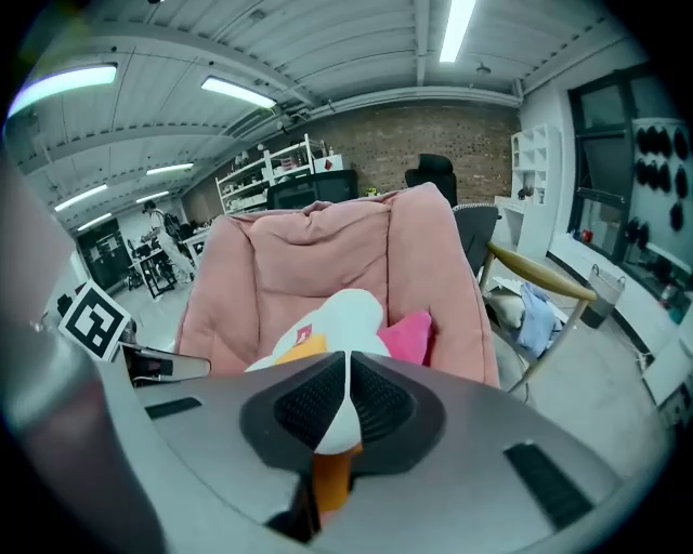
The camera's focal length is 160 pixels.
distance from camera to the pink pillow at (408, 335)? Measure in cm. 23.1 cm
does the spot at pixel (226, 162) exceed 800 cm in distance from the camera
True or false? false
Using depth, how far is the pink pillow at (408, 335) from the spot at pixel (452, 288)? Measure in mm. 105 mm
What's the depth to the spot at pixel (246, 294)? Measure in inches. 14.9 in
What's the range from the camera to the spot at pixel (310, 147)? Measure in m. 2.418 m
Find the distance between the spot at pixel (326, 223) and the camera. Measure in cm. 36.3 cm
